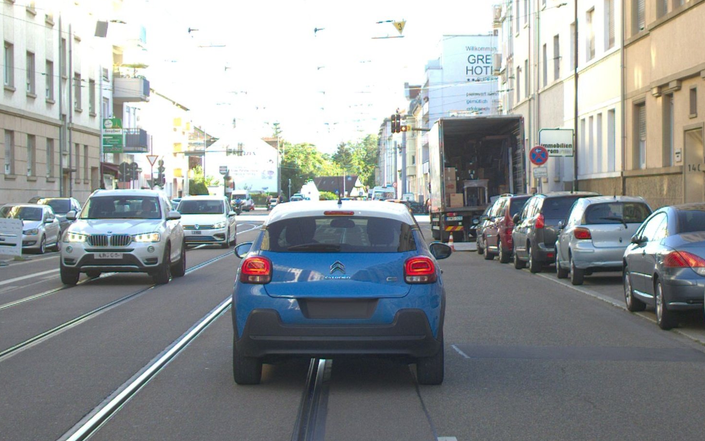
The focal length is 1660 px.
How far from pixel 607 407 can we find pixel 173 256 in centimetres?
1748

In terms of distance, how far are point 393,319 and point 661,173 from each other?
97.0ft

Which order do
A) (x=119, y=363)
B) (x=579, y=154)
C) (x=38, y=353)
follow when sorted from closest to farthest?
(x=119, y=363)
(x=38, y=353)
(x=579, y=154)

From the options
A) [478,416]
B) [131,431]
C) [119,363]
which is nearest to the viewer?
[131,431]

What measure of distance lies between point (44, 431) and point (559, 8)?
53.6m

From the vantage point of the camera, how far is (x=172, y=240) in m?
29.1

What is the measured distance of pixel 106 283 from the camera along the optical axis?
2889cm

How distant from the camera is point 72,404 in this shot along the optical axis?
40.3 feet

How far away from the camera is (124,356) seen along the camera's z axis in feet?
51.8

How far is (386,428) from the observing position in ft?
36.6

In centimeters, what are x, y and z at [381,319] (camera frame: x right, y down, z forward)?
(22, 73, 1232)

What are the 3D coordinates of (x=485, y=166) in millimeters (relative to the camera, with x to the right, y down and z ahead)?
(4718, -1909, 58636)

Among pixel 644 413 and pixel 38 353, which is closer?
pixel 644 413

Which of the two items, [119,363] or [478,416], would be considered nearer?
[478,416]

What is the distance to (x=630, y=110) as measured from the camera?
46180mm

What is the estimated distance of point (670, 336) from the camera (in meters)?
18.8

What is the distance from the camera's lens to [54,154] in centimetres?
6692

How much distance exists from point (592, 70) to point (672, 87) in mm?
14269

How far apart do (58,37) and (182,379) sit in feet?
183

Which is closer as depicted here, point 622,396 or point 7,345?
point 622,396

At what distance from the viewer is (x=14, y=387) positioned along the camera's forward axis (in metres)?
13.3

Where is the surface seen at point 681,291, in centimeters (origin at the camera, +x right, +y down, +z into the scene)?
(374, 80, 1875)

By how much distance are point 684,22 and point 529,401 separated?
26.4 meters
